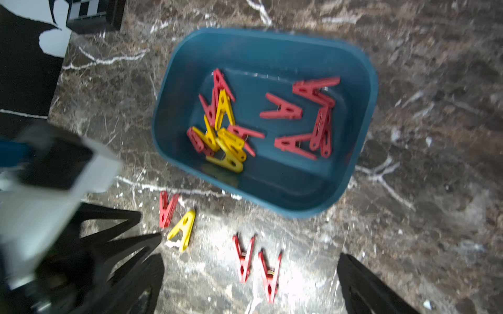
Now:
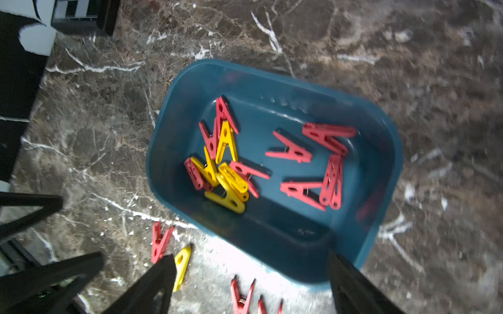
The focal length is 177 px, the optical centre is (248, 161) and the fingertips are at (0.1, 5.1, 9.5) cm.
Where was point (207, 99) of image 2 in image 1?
[205, 73]
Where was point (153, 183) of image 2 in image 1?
[159, 145]
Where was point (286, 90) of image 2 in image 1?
[275, 49]
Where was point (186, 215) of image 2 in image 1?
[193, 170]
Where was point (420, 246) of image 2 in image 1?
[408, 183]
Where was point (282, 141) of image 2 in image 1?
[274, 101]
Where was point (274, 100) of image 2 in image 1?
[266, 64]
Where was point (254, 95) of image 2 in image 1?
[247, 62]
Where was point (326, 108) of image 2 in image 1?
[312, 62]
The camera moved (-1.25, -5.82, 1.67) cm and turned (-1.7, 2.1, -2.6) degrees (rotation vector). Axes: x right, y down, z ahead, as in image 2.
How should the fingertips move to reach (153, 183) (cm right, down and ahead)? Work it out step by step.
Match in image 1: (159, 145)
Lens distortion: small
With the camera's turn undone = (159, 145) rotated by (1.7, -2.1, 2.6) degrees = (151, 135)
Disparity in y = 135 - 183 = -48 px
Pixels from centre = 135 - 161 = -26 px
Depth = (focal length * move down - pixels from centre * move ahead) / disparity = (177 * (-5.82) - (-26) * 1.67) / (-48) = (-1030.14 - (-43.42)) / (-48) = -986.72 / (-48) = 20.6 cm
Right of the camera ≈ -11.1 cm
Down from the camera ≈ 2.4 cm
From the fingertips = (right, down, depth) - fingertips = (-11.1, 2.4, 20.6) - (0.1, 5.1, 9.5) = (-11.2, -2.7, 11.1) cm
Is that point where the fingertips would close? no
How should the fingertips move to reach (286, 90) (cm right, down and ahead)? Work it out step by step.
Match in image 1: (275, 49)
Lens distortion: small
With the camera's turn undone = (275, 49) rotated by (1.7, -2.1, 2.6) degrees = (274, 43)
Disparity in y = 43 - 90 = -47 px
Pixels from centre = 43 - 161 = -118 px
Depth = (focal length * move down - pixels from centre * move ahead) / disparity = (177 * (-5.82) - (-118) * 1.67) / (-47) = (-1030.14 - (-197.06)) / (-47) = -833.08 / (-47) = 17.7 cm
Right of the camera ≈ 3.8 cm
Down from the camera ≈ -6.6 cm
From the fingertips = (right, down, depth) - fingertips = (3.8, -6.6, 17.7) - (0.1, 5.1, 9.5) = (3.7, -11.7, 8.2) cm
Is that point where the fingertips would close? no
